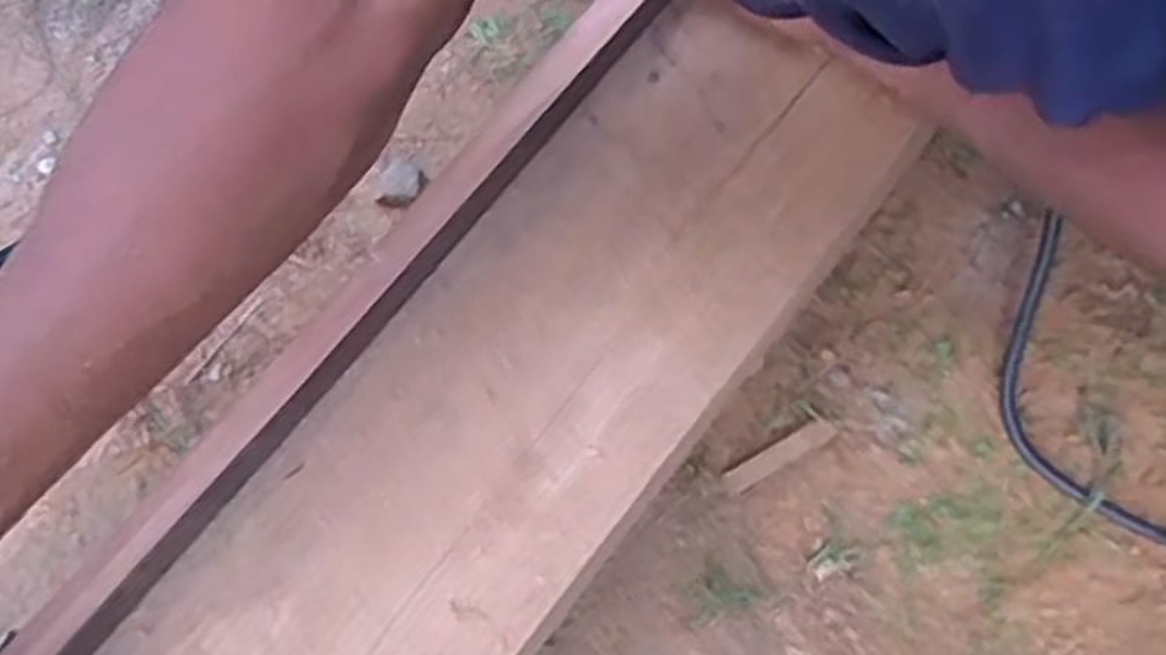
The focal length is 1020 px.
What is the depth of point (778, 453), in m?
0.486
